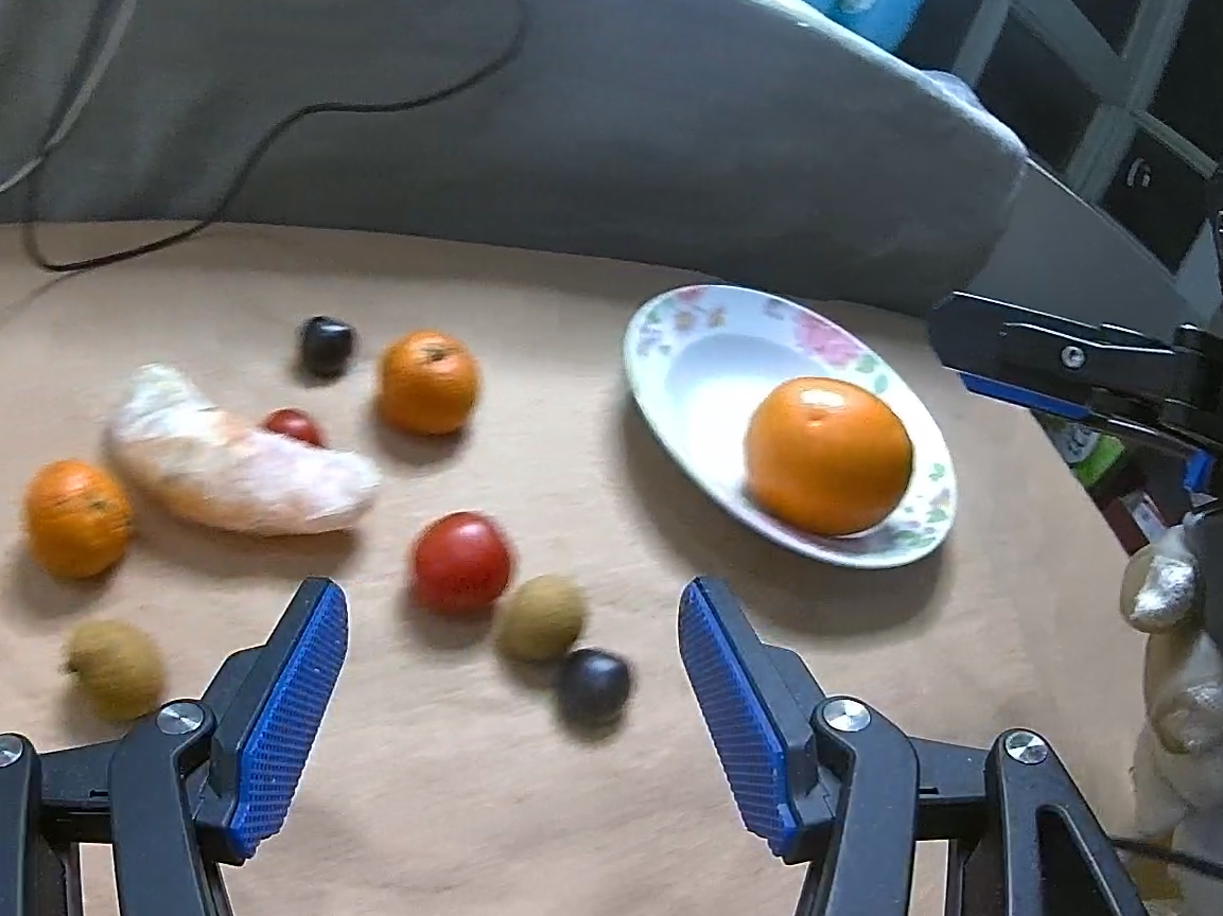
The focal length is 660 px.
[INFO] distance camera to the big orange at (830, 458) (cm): 23
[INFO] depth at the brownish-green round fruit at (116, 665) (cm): 14
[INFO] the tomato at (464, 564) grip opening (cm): 3
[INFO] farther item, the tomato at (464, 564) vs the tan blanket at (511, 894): tomato
